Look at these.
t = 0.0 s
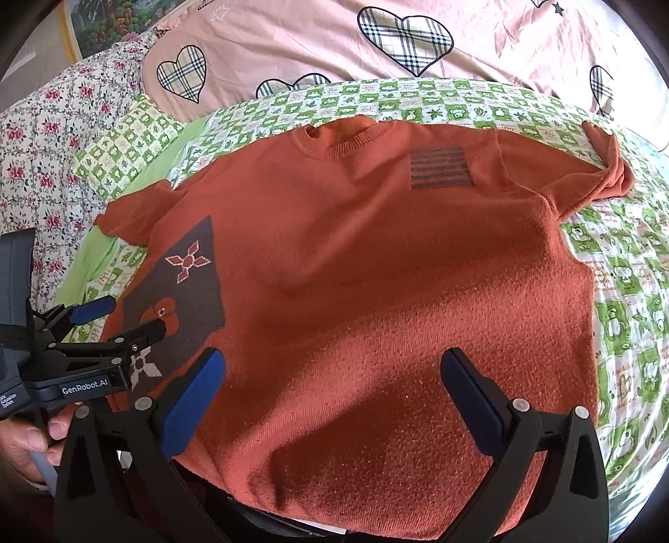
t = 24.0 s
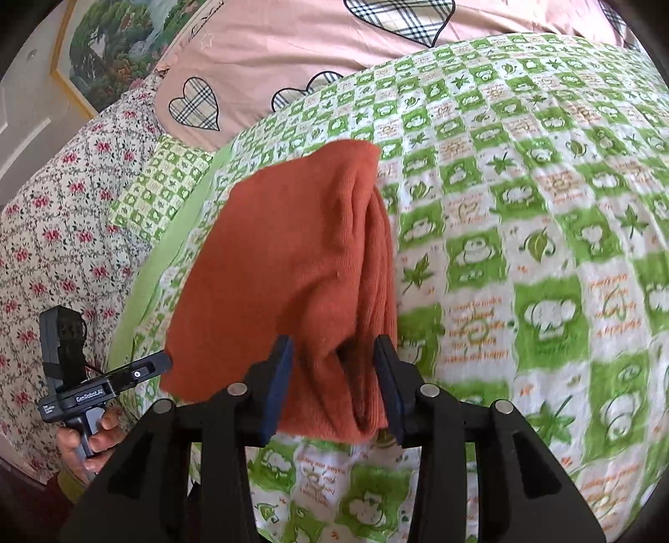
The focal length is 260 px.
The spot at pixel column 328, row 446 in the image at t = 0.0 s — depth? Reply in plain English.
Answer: Roughly 133mm.
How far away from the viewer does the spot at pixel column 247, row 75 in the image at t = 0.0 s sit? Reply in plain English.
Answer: Roughly 462mm from the viewpoint.
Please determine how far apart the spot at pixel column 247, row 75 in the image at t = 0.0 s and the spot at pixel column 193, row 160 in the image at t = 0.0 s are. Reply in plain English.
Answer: Approximately 261mm.
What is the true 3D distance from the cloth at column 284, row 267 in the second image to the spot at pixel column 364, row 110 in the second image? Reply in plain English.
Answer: Estimated: 304mm.
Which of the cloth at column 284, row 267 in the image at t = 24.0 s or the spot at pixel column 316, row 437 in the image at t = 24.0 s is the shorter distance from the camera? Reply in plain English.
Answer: It's the spot at pixel column 316, row 437 in the image at t = 24.0 s.
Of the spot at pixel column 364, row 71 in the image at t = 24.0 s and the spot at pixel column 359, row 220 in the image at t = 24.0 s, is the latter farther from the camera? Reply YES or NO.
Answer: NO
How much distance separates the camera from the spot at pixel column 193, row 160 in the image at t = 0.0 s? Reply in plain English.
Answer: The spot at pixel column 193, row 160 in the image at t = 0.0 s sits about 445mm away.
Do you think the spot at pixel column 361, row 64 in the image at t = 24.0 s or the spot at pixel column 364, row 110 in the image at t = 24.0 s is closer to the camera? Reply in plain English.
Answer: The spot at pixel column 364, row 110 in the image at t = 24.0 s is closest.
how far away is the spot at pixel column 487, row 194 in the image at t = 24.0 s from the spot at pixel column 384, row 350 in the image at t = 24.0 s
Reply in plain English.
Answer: Just about 140mm.
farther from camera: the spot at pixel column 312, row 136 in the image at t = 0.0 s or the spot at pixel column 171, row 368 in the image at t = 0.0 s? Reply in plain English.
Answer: I'd go with the spot at pixel column 312, row 136 in the image at t = 0.0 s.
